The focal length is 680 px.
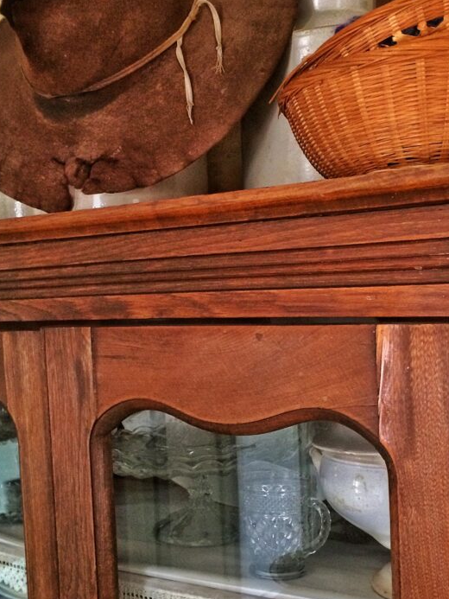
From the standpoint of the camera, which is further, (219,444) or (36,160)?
(36,160)

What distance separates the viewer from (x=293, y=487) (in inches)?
21.6

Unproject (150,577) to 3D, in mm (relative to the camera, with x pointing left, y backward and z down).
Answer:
(68, -608, 257)

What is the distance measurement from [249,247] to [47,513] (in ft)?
1.05

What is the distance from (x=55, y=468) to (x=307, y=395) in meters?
0.26

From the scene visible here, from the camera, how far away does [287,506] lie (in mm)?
564

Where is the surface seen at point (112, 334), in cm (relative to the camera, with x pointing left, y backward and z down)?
(10, -58, 3)

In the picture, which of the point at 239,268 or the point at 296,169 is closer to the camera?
the point at 239,268

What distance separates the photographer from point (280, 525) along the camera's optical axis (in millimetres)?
566

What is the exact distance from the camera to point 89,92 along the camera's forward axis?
0.67 m

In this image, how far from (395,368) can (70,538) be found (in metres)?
0.34

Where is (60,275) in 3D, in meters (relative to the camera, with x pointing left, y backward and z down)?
(0.15, -0.62, -0.02)

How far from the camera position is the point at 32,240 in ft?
2.07

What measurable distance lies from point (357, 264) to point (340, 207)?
0.04m

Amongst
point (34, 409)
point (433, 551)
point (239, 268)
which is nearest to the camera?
point (433, 551)

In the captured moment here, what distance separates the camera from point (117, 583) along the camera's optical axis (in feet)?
1.96

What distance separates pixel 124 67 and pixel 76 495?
396 mm

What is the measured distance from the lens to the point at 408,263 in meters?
0.45

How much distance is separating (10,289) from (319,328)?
0.32m

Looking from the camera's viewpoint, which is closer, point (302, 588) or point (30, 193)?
point (302, 588)

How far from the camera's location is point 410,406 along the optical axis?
1.46 ft

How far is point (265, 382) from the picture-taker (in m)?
0.50

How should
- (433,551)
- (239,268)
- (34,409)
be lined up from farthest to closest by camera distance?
(34,409), (239,268), (433,551)
